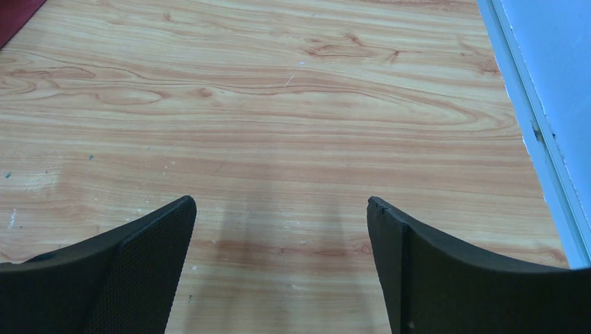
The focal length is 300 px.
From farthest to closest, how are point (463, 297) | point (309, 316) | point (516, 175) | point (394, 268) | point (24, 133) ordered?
point (516, 175) > point (24, 133) > point (309, 316) > point (394, 268) > point (463, 297)

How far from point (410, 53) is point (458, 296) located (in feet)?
0.82

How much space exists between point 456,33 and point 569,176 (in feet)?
0.55

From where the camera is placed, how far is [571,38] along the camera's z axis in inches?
11.68

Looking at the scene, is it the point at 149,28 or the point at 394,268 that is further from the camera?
the point at 149,28

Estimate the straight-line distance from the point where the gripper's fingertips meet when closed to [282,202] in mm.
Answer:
48

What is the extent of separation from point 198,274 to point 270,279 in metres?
0.04

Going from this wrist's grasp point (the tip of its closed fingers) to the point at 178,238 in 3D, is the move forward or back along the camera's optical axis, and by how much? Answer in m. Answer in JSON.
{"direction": "back", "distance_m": 0.022}

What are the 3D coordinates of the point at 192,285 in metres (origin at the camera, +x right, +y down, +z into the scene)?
(-0.057, 0.069, 0.170)

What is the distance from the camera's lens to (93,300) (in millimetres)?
73

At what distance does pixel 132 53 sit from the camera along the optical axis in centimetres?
22.9

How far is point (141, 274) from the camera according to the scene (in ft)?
0.32

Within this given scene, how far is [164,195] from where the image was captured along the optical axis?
189mm

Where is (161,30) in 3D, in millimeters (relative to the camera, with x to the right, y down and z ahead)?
(-107, -109, 242)

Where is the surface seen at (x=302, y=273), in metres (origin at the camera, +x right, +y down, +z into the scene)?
(0.006, 0.065, 0.181)

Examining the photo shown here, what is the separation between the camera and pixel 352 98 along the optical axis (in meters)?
0.24

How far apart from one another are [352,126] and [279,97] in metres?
0.06

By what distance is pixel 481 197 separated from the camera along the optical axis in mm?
218

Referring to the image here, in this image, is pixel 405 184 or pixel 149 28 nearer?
pixel 405 184

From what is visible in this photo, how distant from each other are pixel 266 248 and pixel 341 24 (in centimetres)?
20.8

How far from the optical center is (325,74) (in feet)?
0.80

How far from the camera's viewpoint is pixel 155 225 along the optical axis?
10.6 cm

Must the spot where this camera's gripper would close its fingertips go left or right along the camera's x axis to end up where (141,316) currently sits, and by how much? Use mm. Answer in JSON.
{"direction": "left", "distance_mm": 44}

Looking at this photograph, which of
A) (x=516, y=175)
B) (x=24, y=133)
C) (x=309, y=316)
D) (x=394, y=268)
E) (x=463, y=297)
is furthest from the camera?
(x=516, y=175)

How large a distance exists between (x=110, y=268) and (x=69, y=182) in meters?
0.14

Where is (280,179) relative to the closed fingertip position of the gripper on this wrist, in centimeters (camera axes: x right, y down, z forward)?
(-0.3, -1.0, 5.5)

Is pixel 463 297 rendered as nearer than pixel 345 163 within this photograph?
Yes
